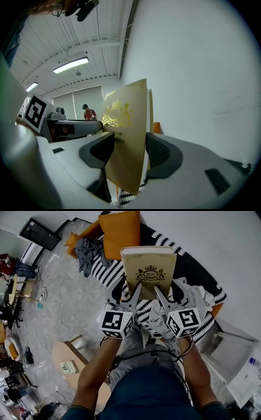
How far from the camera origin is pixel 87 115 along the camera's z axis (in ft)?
7.252

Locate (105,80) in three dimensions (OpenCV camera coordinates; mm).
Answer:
(-1312, -1213, 2860)

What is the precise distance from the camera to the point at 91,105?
2.739 metres

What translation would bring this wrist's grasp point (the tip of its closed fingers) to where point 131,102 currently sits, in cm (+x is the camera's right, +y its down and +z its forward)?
(0.7, -5.5, 1.5)

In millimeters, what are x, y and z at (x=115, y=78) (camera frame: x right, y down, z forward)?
(-784, -1324, 2945)

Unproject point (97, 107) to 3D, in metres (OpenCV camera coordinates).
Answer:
(-1.629, 0.159, 2.797)

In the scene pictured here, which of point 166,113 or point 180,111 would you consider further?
point 166,113

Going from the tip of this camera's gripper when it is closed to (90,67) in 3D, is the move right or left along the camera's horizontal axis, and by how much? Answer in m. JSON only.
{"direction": "left", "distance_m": 1.494}

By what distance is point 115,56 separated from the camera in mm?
1698

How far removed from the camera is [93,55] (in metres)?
1.374

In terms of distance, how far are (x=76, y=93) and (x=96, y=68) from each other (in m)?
1.881

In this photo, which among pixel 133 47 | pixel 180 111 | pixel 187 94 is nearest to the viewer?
pixel 187 94

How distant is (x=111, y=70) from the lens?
7.743 feet

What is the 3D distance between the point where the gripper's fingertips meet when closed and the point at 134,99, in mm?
67

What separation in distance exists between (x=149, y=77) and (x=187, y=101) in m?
0.554

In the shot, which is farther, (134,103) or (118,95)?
(118,95)

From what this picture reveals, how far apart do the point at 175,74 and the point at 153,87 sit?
34.6 centimetres

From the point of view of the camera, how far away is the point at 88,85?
267.1 cm

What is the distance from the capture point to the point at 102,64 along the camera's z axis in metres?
1.864

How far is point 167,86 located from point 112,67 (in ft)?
8.028

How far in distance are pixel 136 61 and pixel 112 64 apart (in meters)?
1.474

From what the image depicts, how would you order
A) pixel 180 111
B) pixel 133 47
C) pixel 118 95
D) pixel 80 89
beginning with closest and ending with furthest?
pixel 118 95 < pixel 180 111 < pixel 133 47 < pixel 80 89

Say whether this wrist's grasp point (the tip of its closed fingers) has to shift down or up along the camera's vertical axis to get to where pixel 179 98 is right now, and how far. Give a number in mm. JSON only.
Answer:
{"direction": "up", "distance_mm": 100}

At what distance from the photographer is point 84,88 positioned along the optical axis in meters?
2.638

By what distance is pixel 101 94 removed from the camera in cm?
288.0

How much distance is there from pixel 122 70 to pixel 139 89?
2.606m

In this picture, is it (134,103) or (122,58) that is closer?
(134,103)
